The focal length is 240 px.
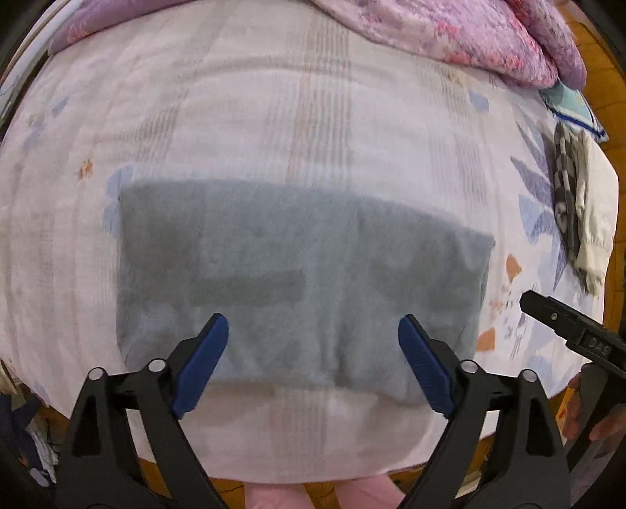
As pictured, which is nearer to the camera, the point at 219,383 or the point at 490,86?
the point at 219,383

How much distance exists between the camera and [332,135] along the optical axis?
24.6cm

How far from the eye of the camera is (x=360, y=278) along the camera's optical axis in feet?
0.797

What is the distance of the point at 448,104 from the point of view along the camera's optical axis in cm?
29.1

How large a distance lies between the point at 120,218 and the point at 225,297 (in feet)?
0.537

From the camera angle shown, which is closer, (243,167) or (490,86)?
(243,167)

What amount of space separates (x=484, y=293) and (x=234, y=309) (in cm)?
31.6

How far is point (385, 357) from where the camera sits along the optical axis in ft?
0.794

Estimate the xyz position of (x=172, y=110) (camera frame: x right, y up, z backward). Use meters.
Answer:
(-0.191, 0.185, -0.227)

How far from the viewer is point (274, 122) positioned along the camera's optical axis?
0.236 meters

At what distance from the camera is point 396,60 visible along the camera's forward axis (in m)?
0.282

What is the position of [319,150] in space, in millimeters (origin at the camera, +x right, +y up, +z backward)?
(1, 110, -244)

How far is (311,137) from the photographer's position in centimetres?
24.2

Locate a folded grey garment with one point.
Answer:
(297,274)

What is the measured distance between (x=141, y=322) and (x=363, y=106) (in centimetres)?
36.8

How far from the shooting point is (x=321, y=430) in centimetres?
22.5

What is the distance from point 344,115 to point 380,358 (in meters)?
0.283

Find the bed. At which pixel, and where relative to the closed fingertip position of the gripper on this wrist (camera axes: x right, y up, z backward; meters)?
[273,116], offset (-0.050, 0.187, -0.105)
